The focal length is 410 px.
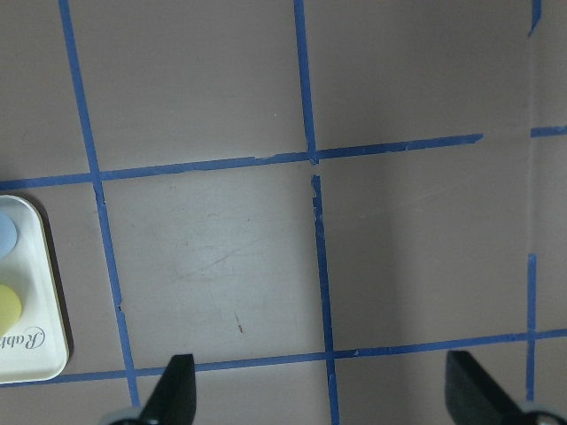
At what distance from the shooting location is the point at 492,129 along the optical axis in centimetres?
44.5

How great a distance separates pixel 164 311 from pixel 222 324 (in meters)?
0.070

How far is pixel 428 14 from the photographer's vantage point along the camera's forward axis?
1.386 ft

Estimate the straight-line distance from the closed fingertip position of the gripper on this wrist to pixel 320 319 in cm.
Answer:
33.4

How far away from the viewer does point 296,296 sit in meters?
0.481

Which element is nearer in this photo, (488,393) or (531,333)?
(488,393)

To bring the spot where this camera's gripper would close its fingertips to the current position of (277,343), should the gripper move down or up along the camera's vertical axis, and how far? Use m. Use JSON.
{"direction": "down", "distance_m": 0.098}

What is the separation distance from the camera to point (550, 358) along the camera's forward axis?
0.497m

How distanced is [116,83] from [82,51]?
0.046 meters

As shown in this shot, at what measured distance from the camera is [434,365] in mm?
498

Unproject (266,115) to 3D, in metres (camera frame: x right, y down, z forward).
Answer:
(-0.021, -0.106, 0.441)

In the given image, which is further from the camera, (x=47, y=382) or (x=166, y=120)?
(x=47, y=382)

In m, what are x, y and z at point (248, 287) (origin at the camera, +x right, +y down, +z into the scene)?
(-0.044, 0.085, 0.478)

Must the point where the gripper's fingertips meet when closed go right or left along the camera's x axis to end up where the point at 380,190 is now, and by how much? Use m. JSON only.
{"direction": "right", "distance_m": 0.093}

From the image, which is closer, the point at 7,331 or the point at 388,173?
the point at 388,173

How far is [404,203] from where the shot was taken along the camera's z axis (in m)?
0.460

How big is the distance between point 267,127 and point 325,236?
0.455ft

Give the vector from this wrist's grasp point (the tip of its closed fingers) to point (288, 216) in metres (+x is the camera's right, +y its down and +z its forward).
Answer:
(-0.010, -0.055, 0.302)

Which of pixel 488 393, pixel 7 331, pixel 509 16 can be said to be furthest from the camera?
pixel 7 331

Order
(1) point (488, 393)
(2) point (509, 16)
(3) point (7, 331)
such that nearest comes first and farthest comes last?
(1) point (488, 393), (2) point (509, 16), (3) point (7, 331)

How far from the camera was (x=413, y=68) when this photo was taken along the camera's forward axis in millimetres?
433

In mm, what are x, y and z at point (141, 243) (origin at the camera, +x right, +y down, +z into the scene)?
(-165, 34, 468)

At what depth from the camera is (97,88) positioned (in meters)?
0.435

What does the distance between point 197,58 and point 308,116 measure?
0.431ft

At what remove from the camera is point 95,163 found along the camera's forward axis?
0.450 metres

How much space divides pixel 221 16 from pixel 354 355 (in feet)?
1.343

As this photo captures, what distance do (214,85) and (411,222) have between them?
0.263m
